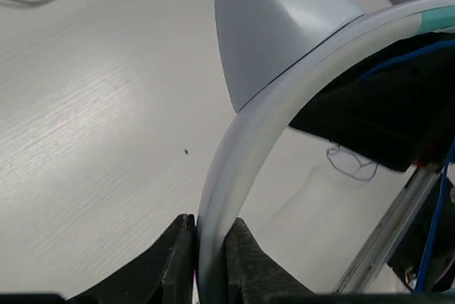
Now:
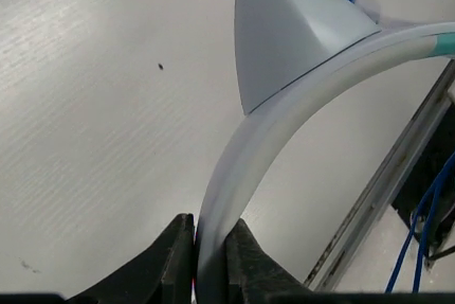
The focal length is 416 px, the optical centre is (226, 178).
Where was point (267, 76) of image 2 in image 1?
moved
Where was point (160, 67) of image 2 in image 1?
[185, 152]
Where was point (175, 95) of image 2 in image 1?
[196, 173]
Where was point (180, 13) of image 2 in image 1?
[200, 111]
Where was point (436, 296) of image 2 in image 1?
on the gripper
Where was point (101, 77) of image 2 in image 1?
[140, 161]
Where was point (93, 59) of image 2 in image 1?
[135, 148]
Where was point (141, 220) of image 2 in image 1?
hidden
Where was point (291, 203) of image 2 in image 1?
[293, 260]
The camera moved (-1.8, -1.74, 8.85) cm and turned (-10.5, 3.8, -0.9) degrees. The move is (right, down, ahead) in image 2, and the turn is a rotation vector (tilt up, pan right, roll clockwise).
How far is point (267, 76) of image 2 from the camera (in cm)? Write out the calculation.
Match in image 1: it moved, so can't triangulate
Depth ≈ 12.6 cm
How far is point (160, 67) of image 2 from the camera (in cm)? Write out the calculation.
Match in image 1: (185, 152)
Lens distortion: small
With the camera's turn undone = (185, 152) rotated by (10.5, -3.8, 0.9) degrees = (156, 72)
Shift in y = 72 − 67 = 5 px, too small to triangulate
Depth ≈ 33.8 cm
